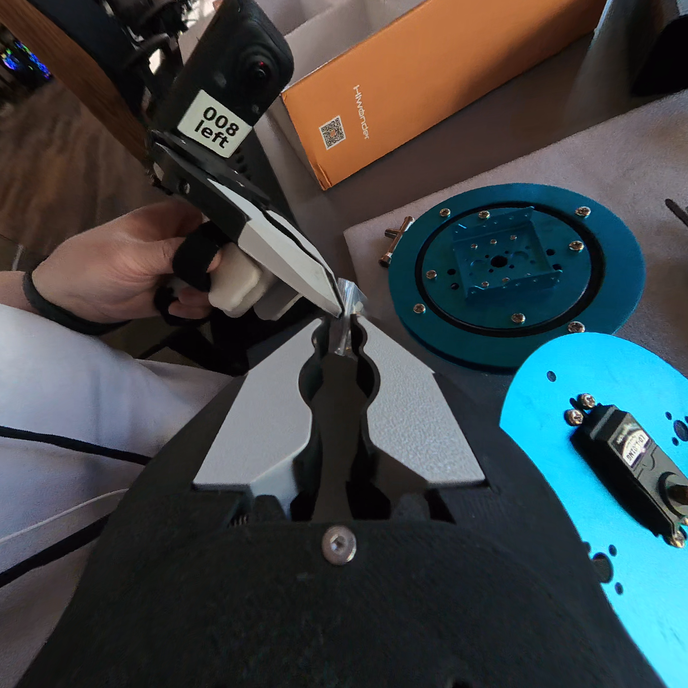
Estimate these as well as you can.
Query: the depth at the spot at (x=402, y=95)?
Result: ~9.5in.
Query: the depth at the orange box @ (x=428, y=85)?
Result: ~9.5in.
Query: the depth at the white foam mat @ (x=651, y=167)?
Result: ~7.4in.
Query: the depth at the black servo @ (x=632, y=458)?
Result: ~3.8in.
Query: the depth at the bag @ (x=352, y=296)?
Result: ~6.3in.
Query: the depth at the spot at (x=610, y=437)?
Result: ~3.9in.
